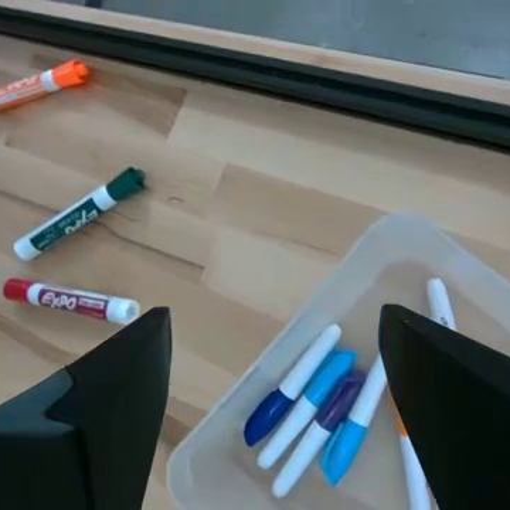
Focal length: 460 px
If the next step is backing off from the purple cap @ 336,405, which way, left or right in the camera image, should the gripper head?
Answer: left
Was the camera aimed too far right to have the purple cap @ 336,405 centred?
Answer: no
